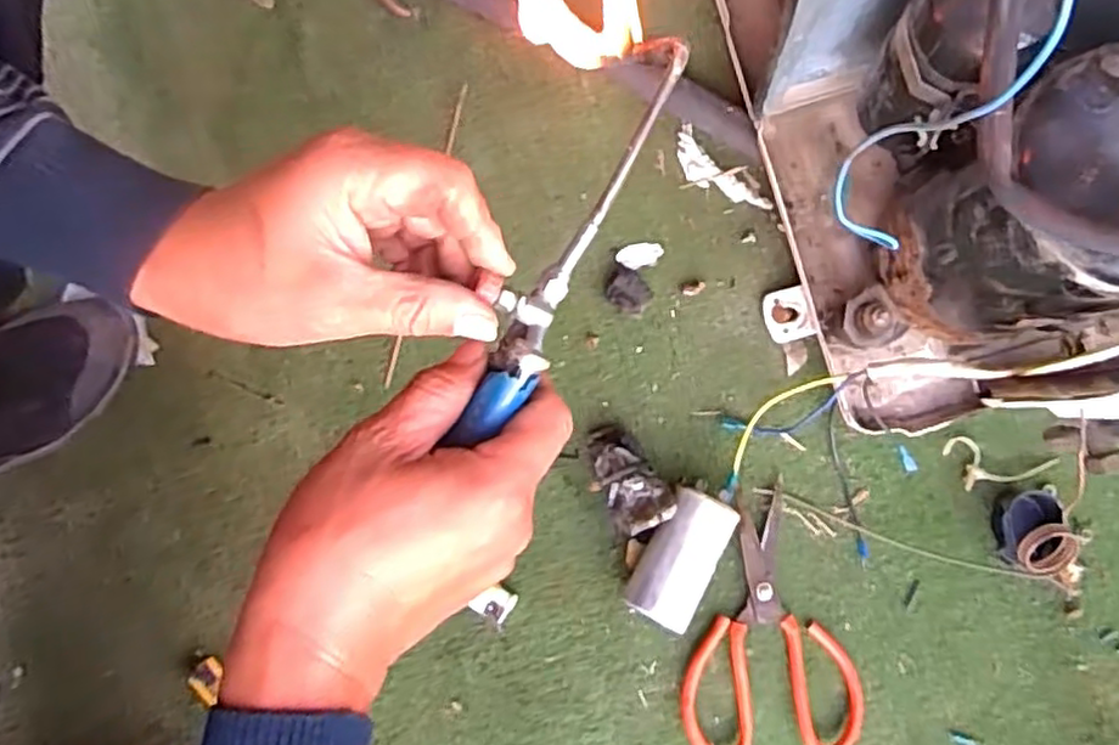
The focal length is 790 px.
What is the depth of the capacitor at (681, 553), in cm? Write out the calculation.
Edge pixels: (712, 496), (649, 622)
Actual size ~ 10.0 cm
Size in the image = sqrt((712 - 649)**2 + (622 - 496)**2) = 141 px
Distance from the camera = focal length * actual size / size in the image = 790 * 10.0 / 141 = 56.0 cm
